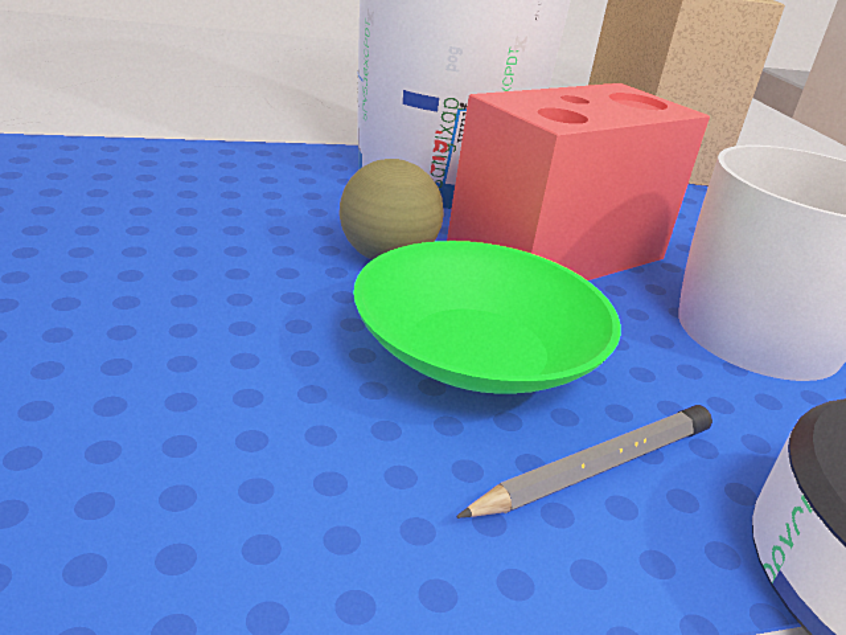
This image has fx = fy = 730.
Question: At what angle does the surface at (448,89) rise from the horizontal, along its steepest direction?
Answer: Roughly 87°

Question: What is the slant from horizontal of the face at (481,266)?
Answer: Roughly 48°

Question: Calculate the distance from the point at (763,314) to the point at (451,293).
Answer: Roughly 11 cm

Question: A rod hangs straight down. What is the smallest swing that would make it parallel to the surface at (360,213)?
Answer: Roughly 13°

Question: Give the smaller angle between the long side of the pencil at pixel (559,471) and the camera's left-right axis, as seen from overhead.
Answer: Roughly 32°

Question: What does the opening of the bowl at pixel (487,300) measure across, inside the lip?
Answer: Roughly 8 cm

